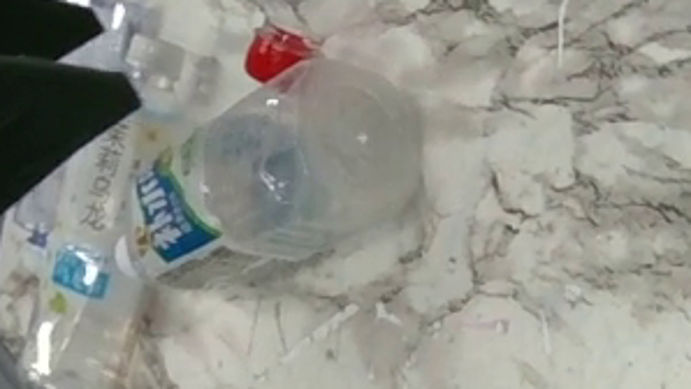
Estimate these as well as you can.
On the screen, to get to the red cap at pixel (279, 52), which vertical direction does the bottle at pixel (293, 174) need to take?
Up
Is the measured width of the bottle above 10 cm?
No
